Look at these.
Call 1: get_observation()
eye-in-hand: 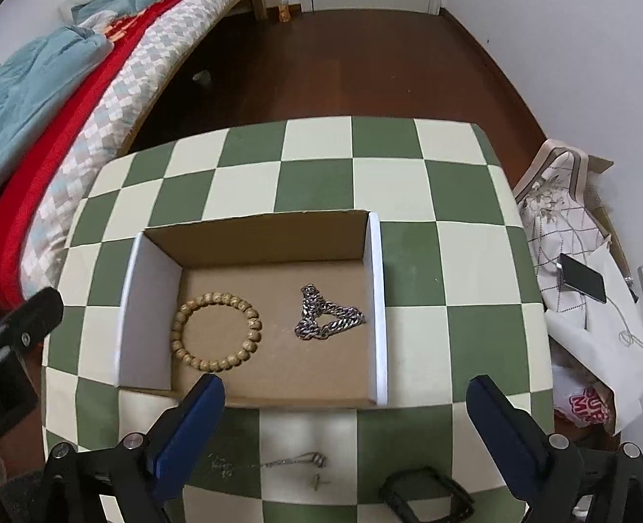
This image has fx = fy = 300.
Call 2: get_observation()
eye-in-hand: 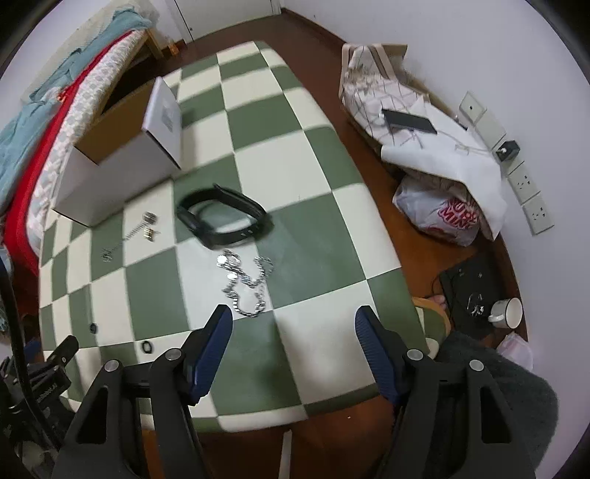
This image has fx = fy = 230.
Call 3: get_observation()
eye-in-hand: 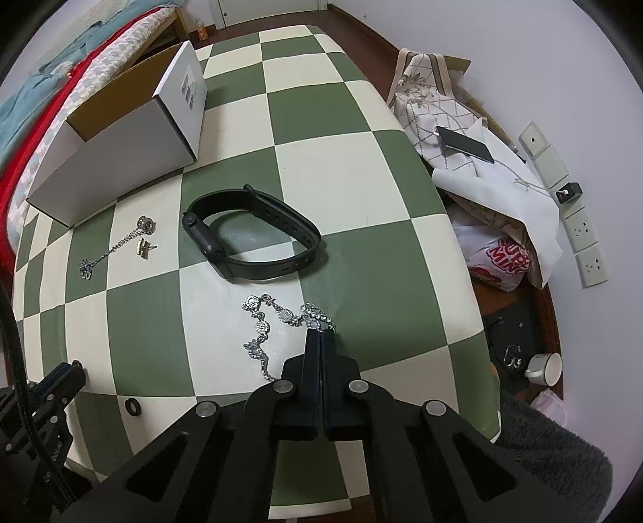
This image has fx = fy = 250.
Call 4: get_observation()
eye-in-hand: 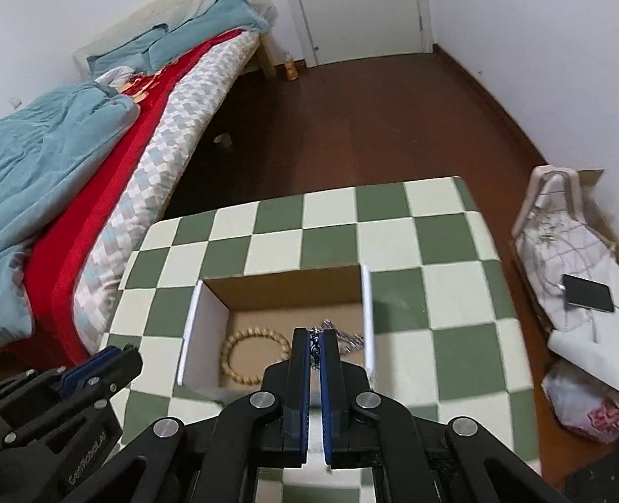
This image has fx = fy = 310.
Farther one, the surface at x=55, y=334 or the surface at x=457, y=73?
surface at x=457, y=73
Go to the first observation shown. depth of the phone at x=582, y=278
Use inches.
17.7
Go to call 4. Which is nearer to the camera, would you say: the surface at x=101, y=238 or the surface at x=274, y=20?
surface at x=101, y=238
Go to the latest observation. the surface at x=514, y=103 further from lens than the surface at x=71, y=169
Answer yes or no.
yes
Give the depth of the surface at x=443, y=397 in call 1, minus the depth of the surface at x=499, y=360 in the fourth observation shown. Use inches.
-2.5
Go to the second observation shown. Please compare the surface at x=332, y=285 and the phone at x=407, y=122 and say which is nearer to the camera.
surface at x=332, y=285
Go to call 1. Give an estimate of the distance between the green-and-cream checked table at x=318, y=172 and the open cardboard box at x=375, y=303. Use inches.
7.0
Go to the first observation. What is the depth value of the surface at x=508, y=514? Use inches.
5.7
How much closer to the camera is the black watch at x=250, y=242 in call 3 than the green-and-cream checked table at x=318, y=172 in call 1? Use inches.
6.0
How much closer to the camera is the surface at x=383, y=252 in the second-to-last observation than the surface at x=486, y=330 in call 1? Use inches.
3.0
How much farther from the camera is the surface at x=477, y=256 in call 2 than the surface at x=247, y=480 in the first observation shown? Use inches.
14.2
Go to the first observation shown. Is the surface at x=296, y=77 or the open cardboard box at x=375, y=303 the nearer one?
open cardboard box at x=375, y=303
